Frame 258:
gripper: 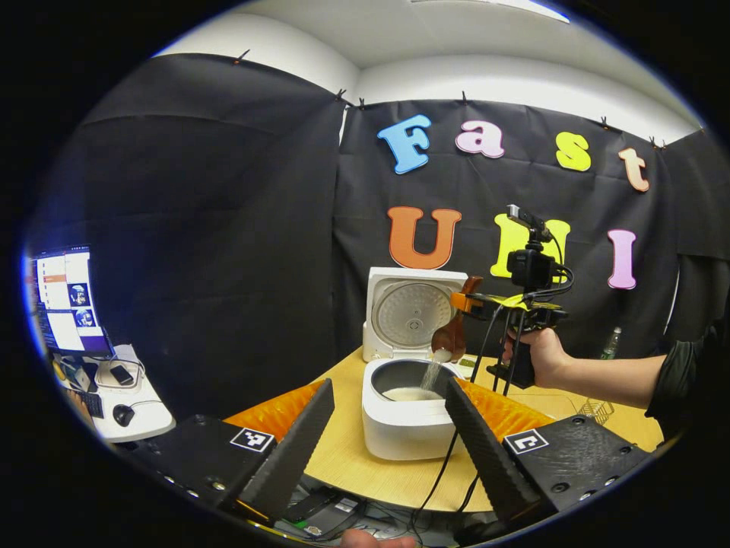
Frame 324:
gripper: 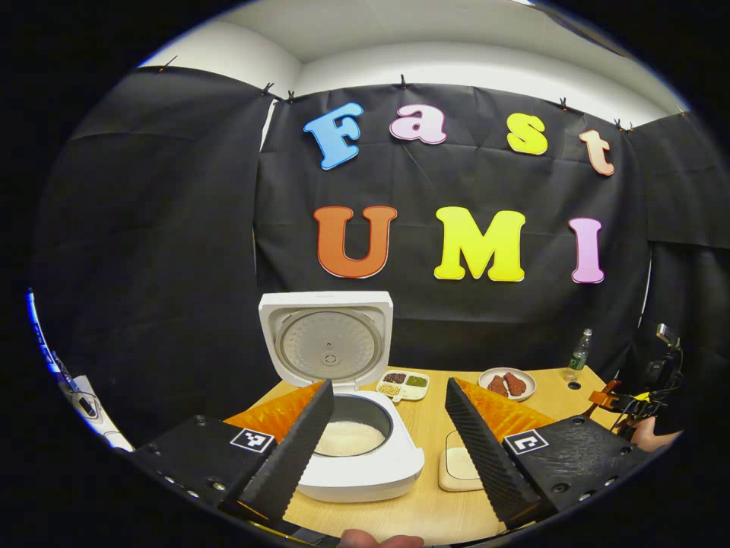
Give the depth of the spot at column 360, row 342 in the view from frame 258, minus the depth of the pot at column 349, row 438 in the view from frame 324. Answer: 69.2 centimeters.
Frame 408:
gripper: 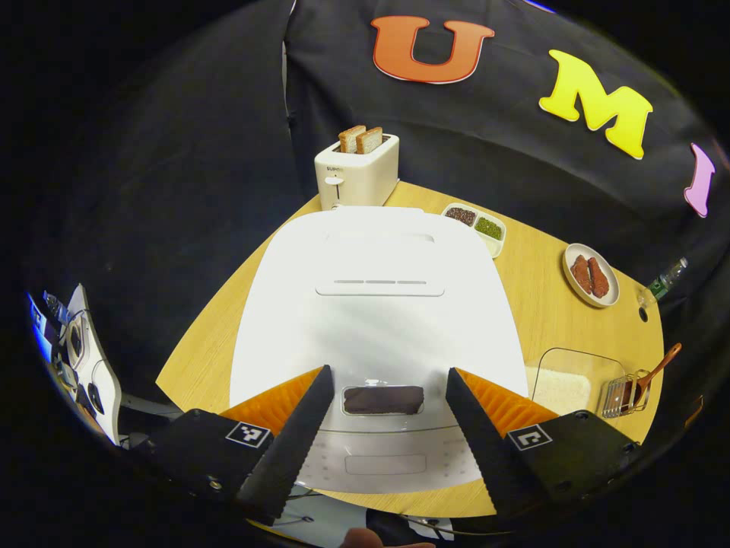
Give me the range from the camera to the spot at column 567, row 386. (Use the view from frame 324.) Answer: 47.6 centimeters.
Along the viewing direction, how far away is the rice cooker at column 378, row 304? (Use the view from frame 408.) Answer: 18.0 centimeters.
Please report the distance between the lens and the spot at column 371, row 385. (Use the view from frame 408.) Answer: 14.3 centimeters.
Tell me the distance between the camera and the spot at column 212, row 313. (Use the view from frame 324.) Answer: 73.0 centimeters.
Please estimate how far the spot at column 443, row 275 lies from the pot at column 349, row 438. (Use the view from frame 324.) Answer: 64.0 centimeters.
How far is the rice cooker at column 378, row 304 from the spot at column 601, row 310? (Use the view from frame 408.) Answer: 50.3 centimeters.
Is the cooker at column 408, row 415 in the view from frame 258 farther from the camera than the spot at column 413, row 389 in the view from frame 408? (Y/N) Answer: Y.
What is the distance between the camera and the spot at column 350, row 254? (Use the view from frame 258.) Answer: 106.3 centimeters.
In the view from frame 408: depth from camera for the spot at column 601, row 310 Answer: 31.8 centimeters.
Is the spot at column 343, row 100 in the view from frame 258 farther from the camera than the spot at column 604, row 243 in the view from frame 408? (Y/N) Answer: Y.
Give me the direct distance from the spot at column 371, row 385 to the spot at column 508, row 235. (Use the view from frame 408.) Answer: 48.6 centimeters.
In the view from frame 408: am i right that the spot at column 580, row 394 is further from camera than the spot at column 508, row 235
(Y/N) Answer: N.
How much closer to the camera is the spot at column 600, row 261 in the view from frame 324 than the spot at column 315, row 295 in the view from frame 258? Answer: 44.8 centimeters.
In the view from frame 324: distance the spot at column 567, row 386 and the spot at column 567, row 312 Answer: 32.7 centimeters.
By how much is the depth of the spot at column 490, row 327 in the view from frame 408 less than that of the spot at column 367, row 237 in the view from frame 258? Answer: 87.7 centimeters.
